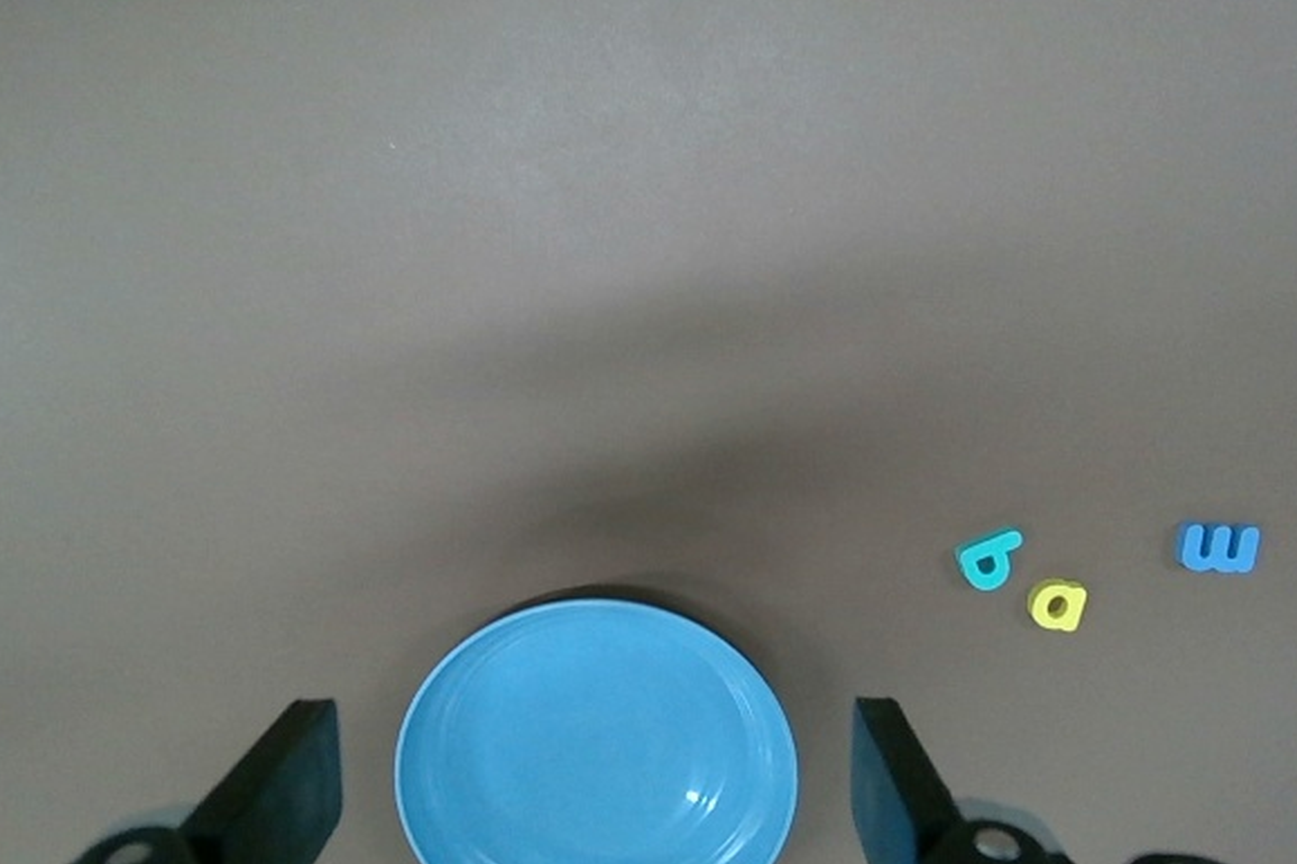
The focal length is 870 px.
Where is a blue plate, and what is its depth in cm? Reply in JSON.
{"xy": [598, 755], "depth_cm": 44.3}
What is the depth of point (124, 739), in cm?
44.6
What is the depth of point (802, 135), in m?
0.39
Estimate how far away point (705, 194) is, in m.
0.39
